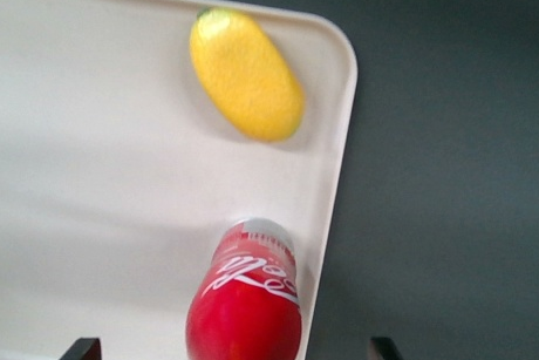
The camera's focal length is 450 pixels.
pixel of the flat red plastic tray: not in this picture
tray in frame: yes
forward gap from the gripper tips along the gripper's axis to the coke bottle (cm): 1.3
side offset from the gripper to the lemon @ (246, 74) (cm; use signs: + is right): +0.3
